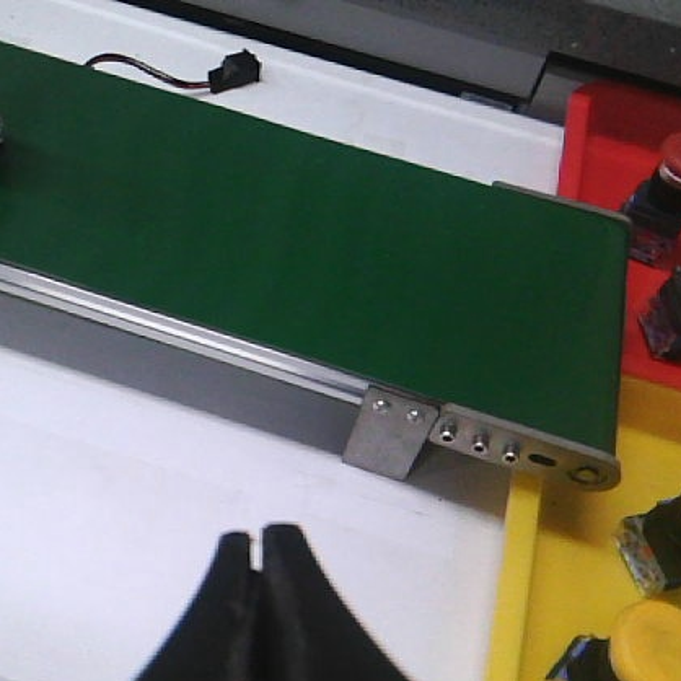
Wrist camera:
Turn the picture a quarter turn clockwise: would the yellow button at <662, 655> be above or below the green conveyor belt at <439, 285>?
below
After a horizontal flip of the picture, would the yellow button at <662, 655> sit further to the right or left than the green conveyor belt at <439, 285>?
left
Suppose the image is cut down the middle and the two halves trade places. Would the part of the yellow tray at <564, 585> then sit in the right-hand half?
no
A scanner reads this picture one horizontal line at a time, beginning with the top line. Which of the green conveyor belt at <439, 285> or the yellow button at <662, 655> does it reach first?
the green conveyor belt
